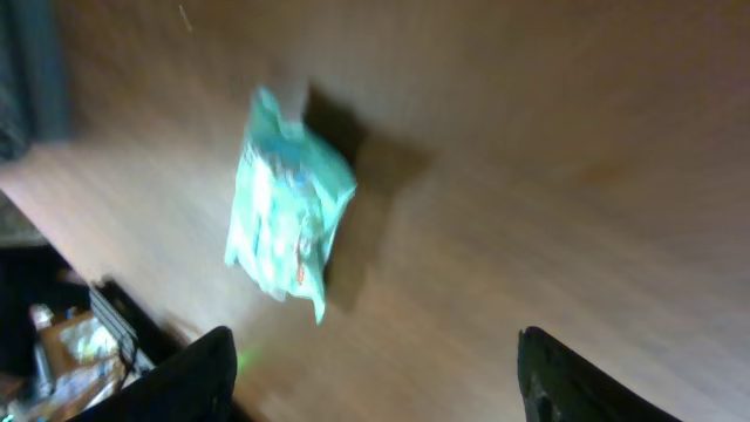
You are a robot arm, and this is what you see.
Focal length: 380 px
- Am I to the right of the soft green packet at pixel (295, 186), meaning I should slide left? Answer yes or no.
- yes
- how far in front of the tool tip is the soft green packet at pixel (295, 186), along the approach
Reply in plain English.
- The approach depth from the fingertips to the soft green packet at pixel (295, 186) is about 11.0cm.
